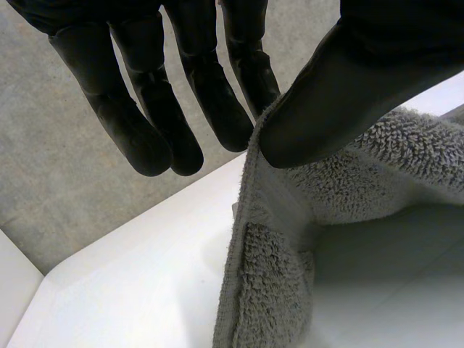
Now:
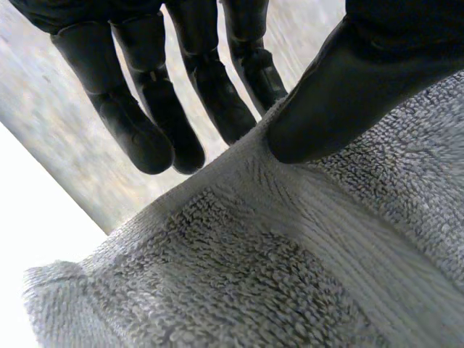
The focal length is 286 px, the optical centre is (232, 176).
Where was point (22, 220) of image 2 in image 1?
out of view
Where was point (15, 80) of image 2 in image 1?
out of view
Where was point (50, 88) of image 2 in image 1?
out of view
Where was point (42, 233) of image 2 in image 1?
out of view
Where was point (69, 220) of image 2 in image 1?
out of view
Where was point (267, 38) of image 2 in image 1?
hidden
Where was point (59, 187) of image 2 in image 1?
out of view
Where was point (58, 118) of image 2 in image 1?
out of view
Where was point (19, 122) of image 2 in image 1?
out of view
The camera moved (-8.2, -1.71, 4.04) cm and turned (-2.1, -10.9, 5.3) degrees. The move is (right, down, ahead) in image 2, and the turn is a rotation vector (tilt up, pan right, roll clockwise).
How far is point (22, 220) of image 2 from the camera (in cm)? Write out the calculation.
Match in image 1: out of view, so can't triangulate
Depth ≈ 48.0 cm
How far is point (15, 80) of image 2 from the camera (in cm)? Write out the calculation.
Match in image 1: out of view, so can't triangulate
Depth ≈ 54.8 cm
